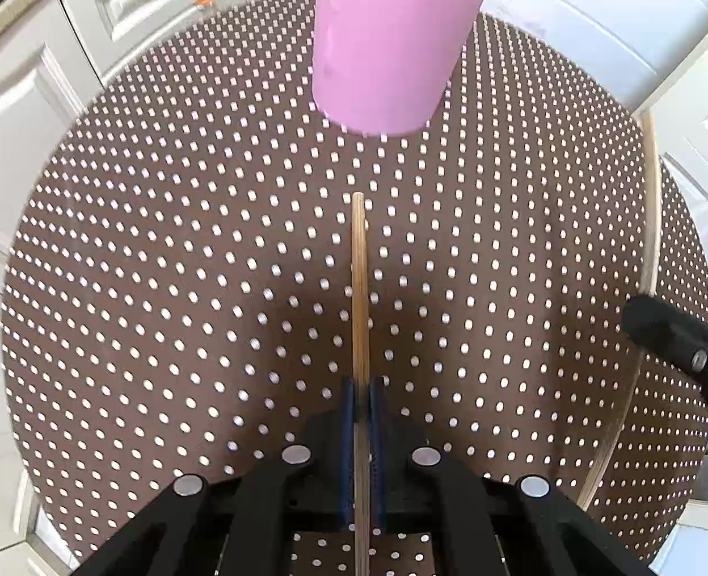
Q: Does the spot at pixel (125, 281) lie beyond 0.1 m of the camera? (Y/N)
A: Y
